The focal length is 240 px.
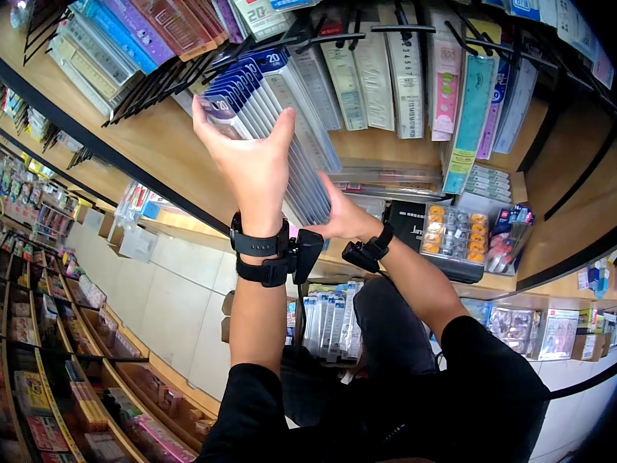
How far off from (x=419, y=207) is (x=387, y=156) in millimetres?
177

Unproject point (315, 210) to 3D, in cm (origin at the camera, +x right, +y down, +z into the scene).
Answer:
(1.1, -3.0, 34.4)

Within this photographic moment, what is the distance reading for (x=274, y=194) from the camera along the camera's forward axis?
0.221 meters

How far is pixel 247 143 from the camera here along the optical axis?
0.208m

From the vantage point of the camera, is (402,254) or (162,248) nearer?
(402,254)

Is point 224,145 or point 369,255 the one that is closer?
point 224,145

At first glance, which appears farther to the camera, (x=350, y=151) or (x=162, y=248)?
(x=162, y=248)

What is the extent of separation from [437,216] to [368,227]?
0.966 ft

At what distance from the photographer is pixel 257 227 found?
226 millimetres

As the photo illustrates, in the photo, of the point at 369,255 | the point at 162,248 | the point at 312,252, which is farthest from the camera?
the point at 162,248

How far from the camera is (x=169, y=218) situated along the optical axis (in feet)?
3.070

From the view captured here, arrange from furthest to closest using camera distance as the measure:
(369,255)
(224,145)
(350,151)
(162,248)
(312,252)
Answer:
(162,248)
(350,151)
(369,255)
(312,252)
(224,145)

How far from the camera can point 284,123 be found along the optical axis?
0.699ft

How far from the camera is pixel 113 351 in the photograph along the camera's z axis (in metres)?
1.042

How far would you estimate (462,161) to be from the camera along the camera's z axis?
34.7cm

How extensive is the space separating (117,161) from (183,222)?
538 millimetres

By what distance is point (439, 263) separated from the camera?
0.510 m

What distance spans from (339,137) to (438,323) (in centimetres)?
52.0

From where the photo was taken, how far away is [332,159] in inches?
15.30

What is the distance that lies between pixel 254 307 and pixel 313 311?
1.998 feet

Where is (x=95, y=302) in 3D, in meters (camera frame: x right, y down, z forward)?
(-1.958, 0.678, 1.465)

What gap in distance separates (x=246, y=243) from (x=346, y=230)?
0.162 metres

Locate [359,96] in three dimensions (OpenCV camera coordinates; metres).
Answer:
(0.091, -0.227, 0.351)
